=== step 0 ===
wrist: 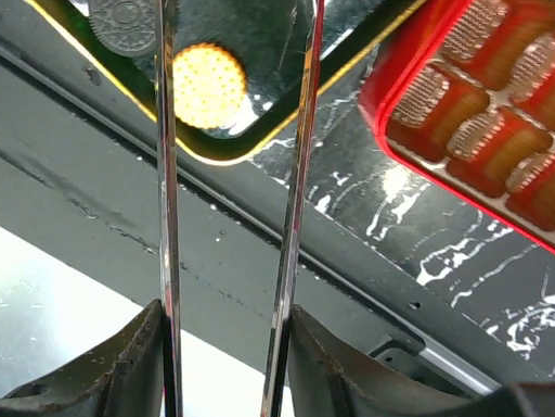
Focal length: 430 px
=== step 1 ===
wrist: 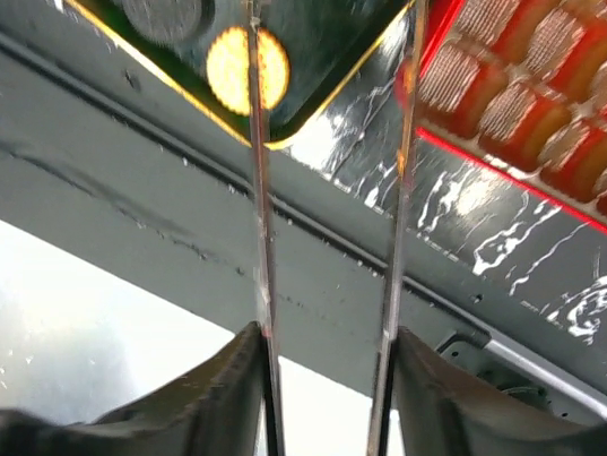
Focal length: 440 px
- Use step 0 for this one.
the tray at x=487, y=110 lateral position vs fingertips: right: 154 millimetres
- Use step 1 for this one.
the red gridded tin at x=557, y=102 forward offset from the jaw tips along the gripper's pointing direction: 178 millimetres
